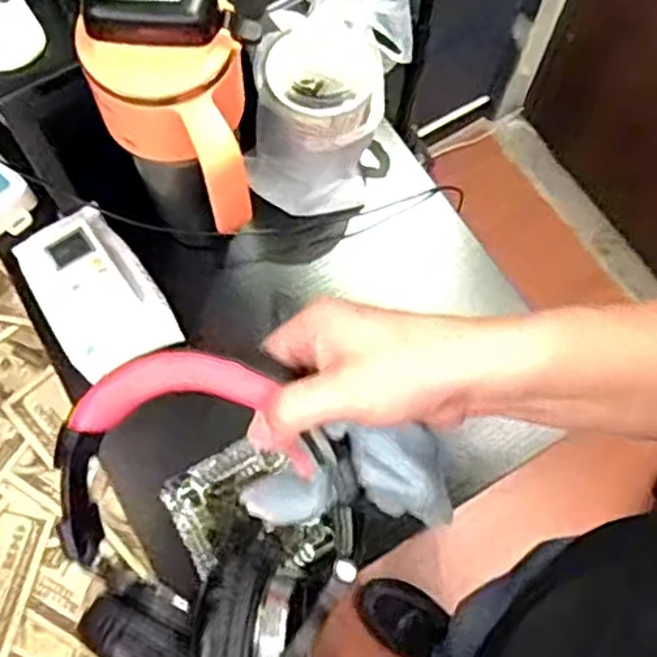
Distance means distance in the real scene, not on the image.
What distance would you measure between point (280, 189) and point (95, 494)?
300 millimetres

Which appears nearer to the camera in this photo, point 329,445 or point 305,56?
point 329,445

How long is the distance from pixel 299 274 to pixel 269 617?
13.69 inches

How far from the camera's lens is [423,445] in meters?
0.422

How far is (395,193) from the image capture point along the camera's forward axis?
0.729 metres

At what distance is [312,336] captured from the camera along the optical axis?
0.392 meters

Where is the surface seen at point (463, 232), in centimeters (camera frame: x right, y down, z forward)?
(12.5, -8.9, 71.9)

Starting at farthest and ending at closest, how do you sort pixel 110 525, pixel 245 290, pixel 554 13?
pixel 554 13 > pixel 245 290 > pixel 110 525

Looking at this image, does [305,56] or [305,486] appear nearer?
[305,486]

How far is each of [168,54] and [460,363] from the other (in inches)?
10.55

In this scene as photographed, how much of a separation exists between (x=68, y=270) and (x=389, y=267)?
0.917 feet

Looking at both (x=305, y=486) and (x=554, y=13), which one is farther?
(x=554, y=13)

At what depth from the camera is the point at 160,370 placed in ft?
1.332

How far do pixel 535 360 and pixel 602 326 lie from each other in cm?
4.2

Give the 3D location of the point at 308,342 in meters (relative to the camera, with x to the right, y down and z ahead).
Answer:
(-0.010, 0.007, 0.394)

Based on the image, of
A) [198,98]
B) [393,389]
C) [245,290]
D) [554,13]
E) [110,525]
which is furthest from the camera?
[554,13]

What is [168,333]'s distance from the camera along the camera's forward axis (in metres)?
0.626

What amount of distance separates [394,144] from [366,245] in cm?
11.0

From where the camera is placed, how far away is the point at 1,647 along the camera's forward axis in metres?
0.579

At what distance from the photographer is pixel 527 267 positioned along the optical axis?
1905mm

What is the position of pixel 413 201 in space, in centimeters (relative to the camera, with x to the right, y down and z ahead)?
(7.9, -11.8, 71.5)

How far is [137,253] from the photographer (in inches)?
26.15

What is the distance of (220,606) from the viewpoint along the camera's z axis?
393 millimetres
